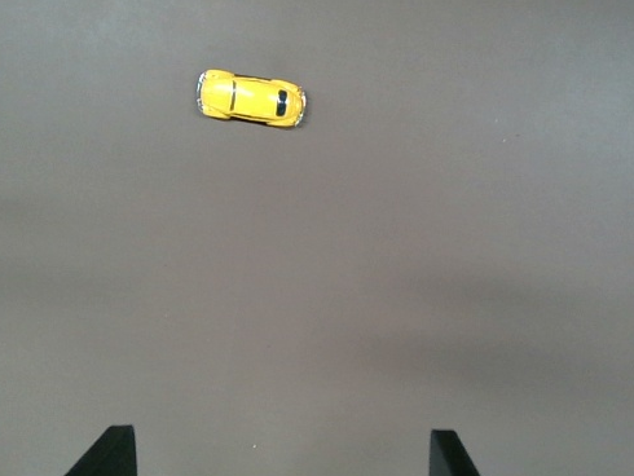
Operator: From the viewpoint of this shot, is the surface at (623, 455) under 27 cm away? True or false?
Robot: False.
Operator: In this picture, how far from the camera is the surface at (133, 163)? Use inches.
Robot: The z-distance from the camera to the surface at (133, 163) is 22.0 in.
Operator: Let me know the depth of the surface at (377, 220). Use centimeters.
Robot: Seen from the camera, the surface at (377, 220) lies at a depth of 57.0 cm.
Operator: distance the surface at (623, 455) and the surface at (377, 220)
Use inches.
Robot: Between the surface at (623, 455) and the surface at (377, 220), the distance is 17.8 in.
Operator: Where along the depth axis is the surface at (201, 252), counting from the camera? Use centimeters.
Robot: The distance between the lens and the surface at (201, 252) is 58.1 cm.
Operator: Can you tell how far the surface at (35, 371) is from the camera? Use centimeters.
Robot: The distance from the camera to the surface at (35, 371) is 61.7 cm.
